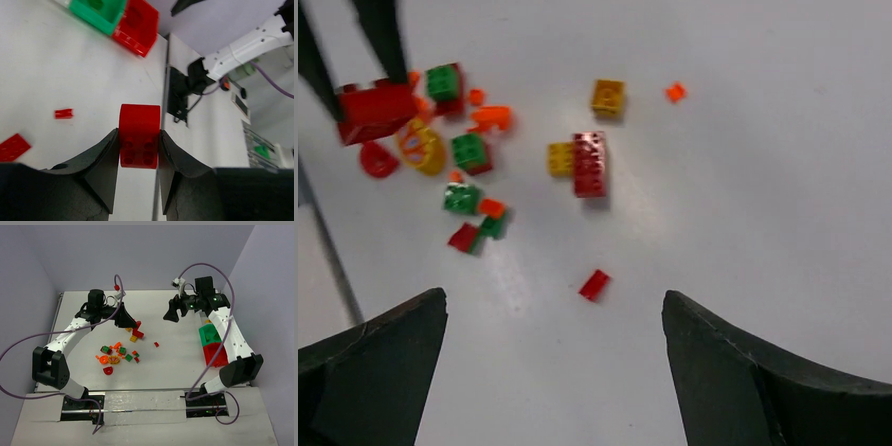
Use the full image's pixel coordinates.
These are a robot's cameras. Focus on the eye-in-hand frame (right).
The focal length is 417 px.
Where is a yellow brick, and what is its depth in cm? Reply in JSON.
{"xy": [607, 98], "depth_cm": 44.7}
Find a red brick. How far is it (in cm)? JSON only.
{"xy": [589, 162], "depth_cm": 41.6}
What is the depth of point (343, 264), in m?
0.503
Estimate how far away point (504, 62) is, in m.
0.498
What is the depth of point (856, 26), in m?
0.415
